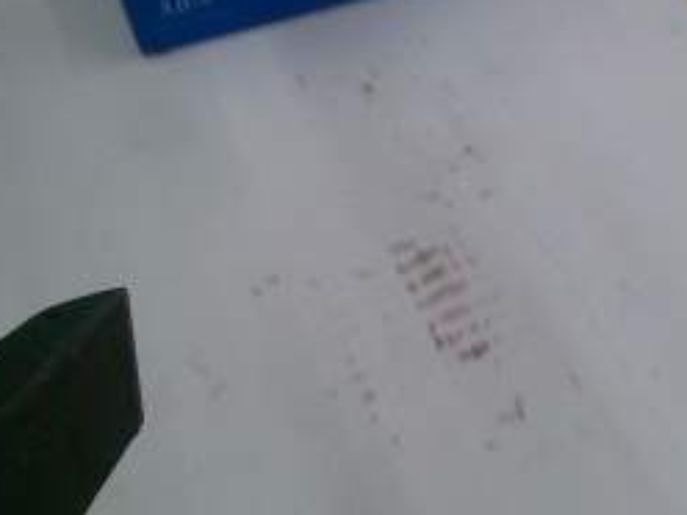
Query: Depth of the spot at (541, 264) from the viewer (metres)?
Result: About 0.305m from the camera.
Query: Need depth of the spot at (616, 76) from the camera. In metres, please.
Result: The camera is 0.379m from the spot at (616, 76).
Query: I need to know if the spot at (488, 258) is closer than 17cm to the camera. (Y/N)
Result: N
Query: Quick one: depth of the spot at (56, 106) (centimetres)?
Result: Roughly 36.7cm from the viewpoint.
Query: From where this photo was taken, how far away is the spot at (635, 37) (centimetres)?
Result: Depth: 39.8cm.
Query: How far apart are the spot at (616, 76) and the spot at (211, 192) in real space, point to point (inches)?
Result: 10.3in
